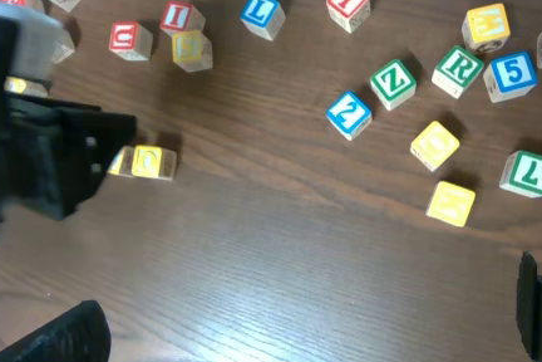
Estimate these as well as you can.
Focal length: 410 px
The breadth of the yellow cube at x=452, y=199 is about 3.1 centimeters.
